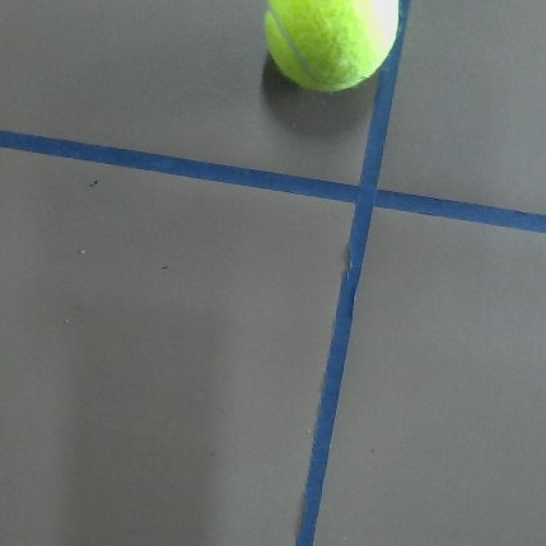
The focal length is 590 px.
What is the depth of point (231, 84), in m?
0.343
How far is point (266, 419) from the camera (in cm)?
35.2
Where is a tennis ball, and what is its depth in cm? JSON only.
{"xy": [329, 45], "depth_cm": 28.3}
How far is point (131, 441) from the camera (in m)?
0.357
